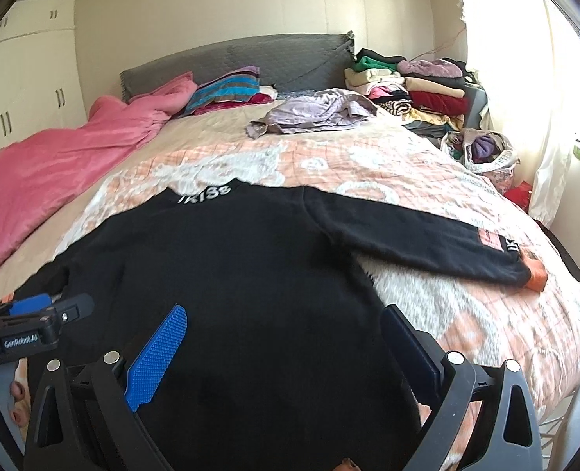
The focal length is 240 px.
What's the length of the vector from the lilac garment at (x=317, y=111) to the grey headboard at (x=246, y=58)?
Best guess: 137.3 cm.
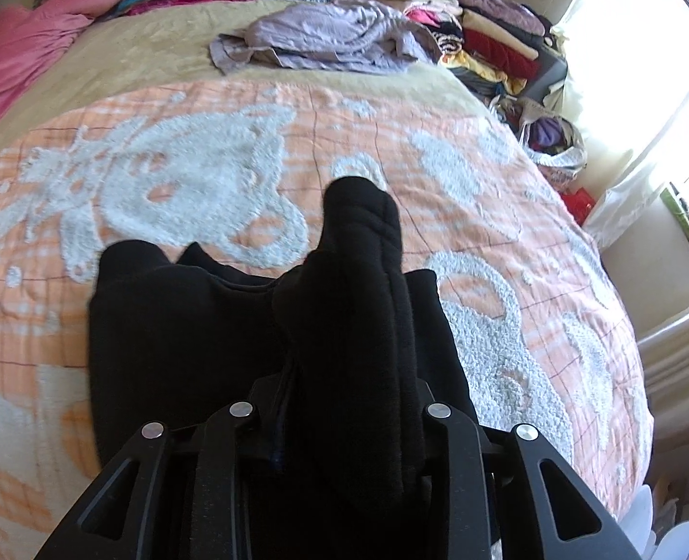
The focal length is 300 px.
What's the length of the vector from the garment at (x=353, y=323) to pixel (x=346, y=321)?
Best guess: 0.2 cm.
